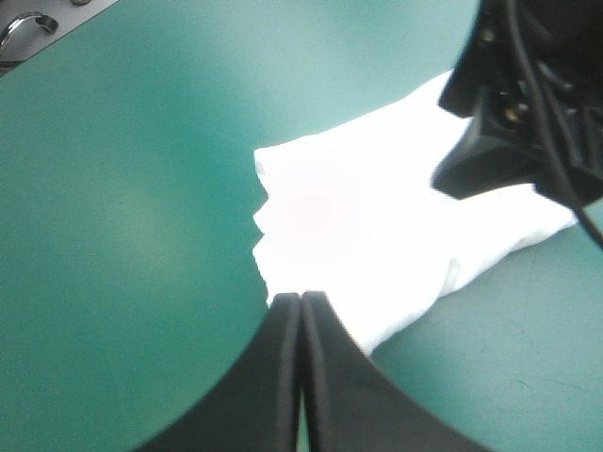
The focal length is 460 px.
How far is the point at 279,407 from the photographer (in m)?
0.069

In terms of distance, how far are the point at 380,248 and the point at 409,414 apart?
13.25 inches

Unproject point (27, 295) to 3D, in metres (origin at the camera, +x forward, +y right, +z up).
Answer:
(0.476, -0.273, -0.094)

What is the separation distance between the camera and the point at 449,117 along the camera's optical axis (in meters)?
0.416

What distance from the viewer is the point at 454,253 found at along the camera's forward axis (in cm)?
38.6

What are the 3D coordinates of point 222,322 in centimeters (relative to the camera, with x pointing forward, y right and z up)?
(41.8, -6.7, -10.7)

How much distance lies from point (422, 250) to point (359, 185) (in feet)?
0.261

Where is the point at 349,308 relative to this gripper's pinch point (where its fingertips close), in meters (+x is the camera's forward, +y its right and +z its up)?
(0.263, 0.041, -0.055)

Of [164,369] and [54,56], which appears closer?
[164,369]

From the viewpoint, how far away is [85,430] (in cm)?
42.1

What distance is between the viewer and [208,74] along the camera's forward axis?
49.9 centimetres

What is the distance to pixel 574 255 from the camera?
0.365 metres

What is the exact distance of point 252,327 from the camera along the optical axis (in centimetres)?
41.0

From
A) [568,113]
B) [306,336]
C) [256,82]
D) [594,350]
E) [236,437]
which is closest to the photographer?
[236,437]

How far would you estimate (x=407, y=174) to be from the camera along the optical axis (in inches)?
16.29

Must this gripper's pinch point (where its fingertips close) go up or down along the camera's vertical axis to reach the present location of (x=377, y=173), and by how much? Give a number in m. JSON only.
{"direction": "up", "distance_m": 0.058}

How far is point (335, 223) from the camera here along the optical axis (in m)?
0.410

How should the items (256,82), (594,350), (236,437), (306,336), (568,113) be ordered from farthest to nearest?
1. (256,82)
2. (594,350)
3. (568,113)
4. (306,336)
5. (236,437)

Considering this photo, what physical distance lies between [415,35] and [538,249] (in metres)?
0.228

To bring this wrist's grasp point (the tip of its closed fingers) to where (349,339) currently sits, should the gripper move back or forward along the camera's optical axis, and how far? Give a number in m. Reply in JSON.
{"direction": "back", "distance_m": 0.028}

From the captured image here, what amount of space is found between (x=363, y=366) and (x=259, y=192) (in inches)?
14.52

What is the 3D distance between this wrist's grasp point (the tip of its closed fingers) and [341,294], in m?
0.273

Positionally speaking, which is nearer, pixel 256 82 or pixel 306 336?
pixel 306 336

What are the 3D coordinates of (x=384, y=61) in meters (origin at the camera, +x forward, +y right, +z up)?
(0.453, 0.084, 0.137)

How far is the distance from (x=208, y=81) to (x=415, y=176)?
0.789 ft

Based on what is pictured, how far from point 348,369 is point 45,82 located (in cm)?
59.1

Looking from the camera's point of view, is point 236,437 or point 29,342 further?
point 29,342
